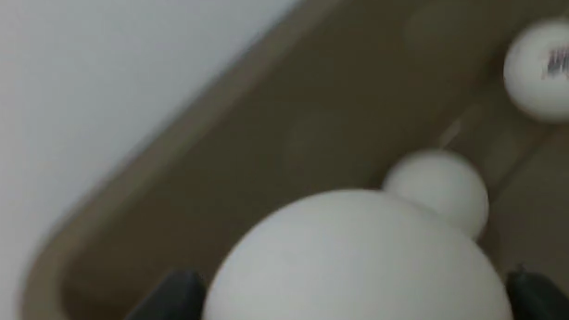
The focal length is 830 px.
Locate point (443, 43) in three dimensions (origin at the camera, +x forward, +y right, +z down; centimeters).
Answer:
(32.1, 6.2, -4.5)

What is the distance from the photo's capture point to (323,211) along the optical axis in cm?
10.1

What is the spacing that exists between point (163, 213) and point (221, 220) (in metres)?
0.024

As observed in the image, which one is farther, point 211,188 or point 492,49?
point 492,49

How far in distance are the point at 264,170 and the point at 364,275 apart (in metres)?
0.196

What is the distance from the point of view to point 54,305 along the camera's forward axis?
0.241m

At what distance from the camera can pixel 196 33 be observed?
0.275m

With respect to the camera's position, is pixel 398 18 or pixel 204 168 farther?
pixel 398 18

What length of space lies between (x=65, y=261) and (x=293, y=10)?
0.109 meters

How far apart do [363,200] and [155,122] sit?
7.41 inches

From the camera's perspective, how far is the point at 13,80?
0.785 feet

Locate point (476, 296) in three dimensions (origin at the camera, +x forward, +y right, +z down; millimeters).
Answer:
(96, 22, 16)

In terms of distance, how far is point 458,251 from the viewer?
0.325 ft

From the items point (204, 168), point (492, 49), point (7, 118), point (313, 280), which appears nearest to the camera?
point (313, 280)

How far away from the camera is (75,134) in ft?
0.863

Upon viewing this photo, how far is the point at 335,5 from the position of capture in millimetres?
278

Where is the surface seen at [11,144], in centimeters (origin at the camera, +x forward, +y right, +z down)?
(24.9, -7.9, -0.5)

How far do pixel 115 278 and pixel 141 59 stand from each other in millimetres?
68

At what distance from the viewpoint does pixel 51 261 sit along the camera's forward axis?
0.815 ft

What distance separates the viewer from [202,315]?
0.108 m

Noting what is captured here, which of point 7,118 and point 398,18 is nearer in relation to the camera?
point 7,118

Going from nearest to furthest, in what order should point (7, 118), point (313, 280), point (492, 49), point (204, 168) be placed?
point (313, 280), point (7, 118), point (204, 168), point (492, 49)

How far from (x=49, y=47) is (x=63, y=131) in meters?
0.029
